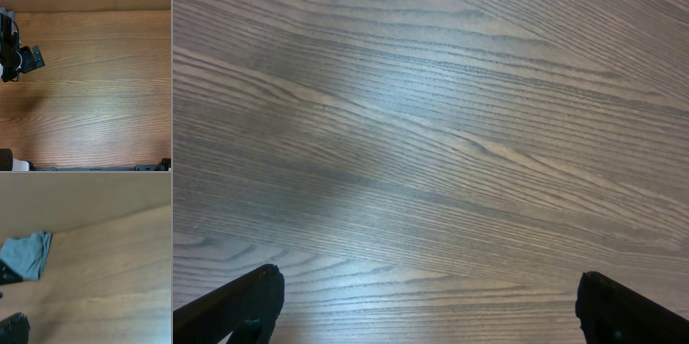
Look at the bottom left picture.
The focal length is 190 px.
Input: distance from camera to the brown wall near (109,182)?
Output: 71.5 centimeters
Input: So how far away from us is the spot at pixel (156,246) in this picture?
Output: 67.3 centimeters
Input: Please tell me the depth of the spot at pixel (39,189) as seen from the camera.
Output: 79.5 centimeters
